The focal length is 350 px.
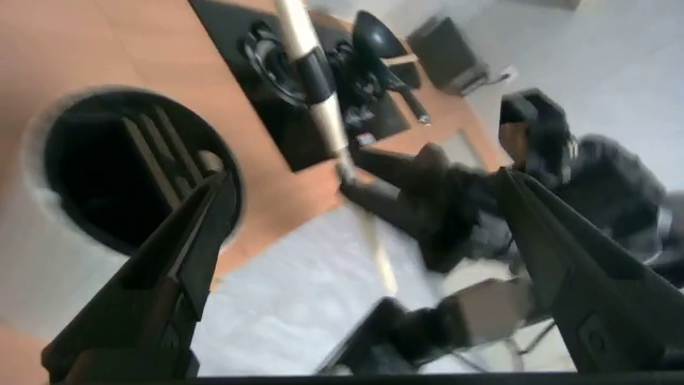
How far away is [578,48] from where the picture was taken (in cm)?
162.2

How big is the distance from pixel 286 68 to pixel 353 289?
1397mm

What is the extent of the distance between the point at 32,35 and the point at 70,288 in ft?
1.150

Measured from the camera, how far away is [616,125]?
1.651 metres

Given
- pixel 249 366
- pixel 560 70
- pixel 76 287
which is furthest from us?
pixel 560 70

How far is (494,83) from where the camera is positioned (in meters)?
1.860

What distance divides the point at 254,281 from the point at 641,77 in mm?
1951

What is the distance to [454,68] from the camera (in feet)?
5.239

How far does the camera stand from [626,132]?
5.370ft

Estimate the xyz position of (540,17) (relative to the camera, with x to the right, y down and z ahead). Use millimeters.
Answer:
(950, -859, 1648)

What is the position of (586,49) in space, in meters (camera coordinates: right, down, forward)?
(1.147, -0.688, 1.611)

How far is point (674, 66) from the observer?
4.830ft

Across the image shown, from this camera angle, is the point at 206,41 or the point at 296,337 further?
the point at 296,337

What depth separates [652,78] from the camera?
1.529 meters

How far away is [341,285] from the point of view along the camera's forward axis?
1.868 meters

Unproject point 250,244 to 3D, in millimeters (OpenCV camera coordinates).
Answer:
(-136, 72, 501)

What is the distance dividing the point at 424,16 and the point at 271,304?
4.654ft

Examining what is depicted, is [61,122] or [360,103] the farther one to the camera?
[360,103]

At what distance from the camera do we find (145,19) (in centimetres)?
53.9

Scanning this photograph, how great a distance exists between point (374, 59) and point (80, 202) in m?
0.839

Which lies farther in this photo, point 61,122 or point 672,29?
point 672,29

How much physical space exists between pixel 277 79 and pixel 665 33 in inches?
67.82

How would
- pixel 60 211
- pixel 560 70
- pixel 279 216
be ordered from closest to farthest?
pixel 60 211 < pixel 279 216 < pixel 560 70
